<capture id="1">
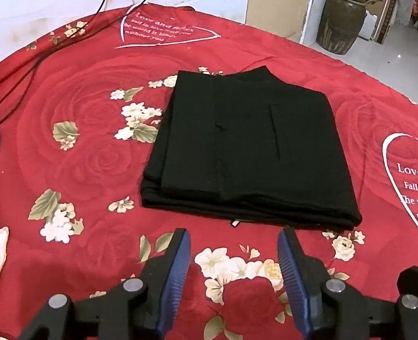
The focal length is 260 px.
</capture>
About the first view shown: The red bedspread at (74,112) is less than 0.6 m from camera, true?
Yes.
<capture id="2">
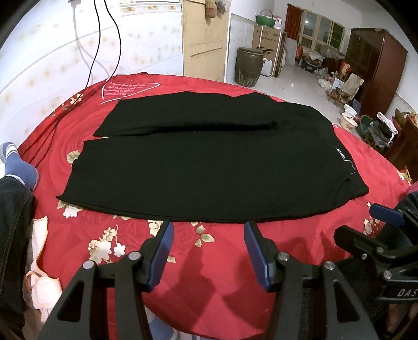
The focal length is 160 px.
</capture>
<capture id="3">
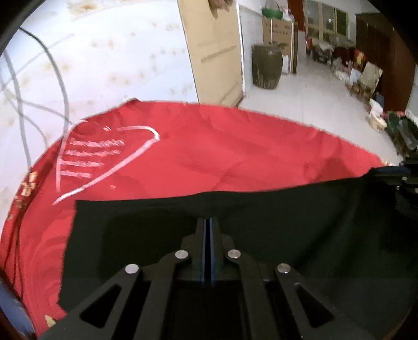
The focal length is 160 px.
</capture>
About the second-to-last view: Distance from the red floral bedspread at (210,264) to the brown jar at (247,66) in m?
1.998 m.
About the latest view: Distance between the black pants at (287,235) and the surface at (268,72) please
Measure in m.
1.688 m.
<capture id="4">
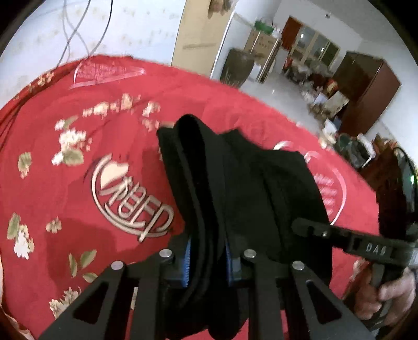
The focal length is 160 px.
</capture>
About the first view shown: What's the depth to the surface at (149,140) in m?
0.291 m.
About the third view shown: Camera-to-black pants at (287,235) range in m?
0.121 m.
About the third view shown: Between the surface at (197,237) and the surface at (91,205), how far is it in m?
0.160 m.
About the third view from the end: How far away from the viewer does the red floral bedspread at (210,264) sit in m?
0.173 m.
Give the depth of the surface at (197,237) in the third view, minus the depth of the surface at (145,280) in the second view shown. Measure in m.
0.036 m.
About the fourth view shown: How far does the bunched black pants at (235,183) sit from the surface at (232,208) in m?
0.027 m.
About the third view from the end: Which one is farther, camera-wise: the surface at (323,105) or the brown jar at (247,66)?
The surface at (323,105).
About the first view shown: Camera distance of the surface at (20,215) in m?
0.226 m.
